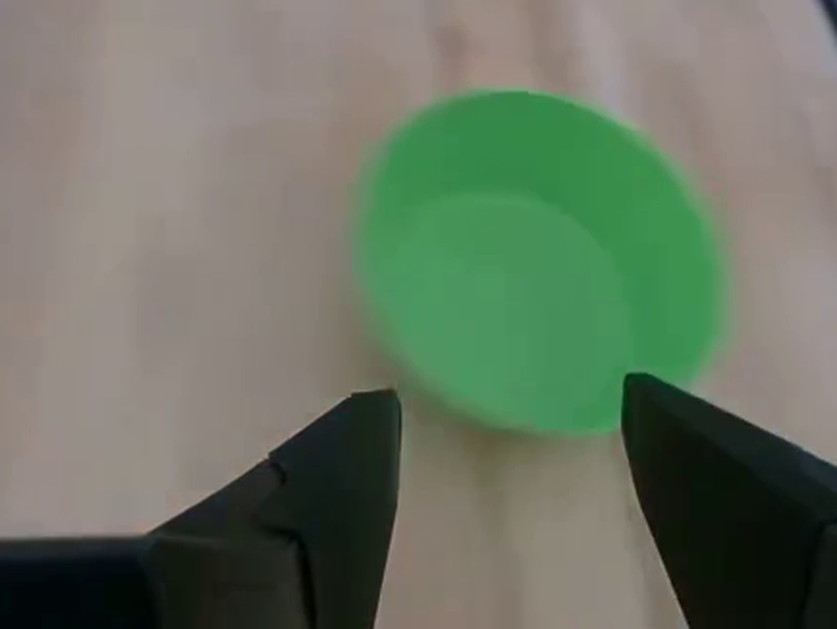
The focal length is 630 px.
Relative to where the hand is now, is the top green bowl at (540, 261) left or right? Right, judging by the image.
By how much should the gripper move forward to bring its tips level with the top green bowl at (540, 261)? Looks like 137 mm.
